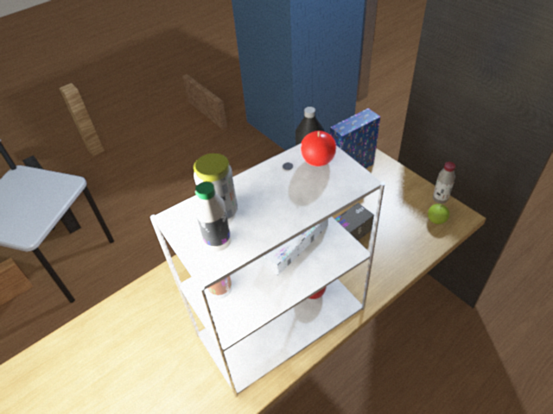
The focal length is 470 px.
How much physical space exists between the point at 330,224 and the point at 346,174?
0.239 m

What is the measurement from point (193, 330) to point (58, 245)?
64.35 inches

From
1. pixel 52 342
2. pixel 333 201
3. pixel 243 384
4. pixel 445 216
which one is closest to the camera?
pixel 333 201

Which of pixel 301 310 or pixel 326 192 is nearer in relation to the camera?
pixel 326 192

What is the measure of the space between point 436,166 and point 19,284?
79.64 inches

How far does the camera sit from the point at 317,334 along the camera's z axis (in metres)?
1.189

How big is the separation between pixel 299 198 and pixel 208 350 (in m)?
0.524

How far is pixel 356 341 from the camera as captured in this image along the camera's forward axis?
6.805 ft

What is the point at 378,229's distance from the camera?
142.0 cm

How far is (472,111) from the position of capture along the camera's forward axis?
1601 mm

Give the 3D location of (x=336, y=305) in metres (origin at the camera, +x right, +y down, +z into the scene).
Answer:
(0.159, 0.262, 1.241)

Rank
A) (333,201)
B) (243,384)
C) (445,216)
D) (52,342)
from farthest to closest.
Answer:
1. (445,216)
2. (52,342)
3. (243,384)
4. (333,201)

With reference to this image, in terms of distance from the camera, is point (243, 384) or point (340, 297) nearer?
point (243, 384)

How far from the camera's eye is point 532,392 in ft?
6.186

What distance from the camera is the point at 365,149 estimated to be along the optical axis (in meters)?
1.530

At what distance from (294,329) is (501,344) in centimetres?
127.3

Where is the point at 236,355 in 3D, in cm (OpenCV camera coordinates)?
(-10.0, 37.0, 116.3)

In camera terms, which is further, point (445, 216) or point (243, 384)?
point (445, 216)

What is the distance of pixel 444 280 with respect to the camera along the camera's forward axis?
2210mm

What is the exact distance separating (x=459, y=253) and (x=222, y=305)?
4.498 feet

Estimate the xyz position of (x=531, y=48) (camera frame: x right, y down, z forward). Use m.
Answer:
(0.726, -0.451, 1.332)

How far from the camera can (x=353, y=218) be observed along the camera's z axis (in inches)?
53.60

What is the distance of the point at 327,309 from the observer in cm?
123.6
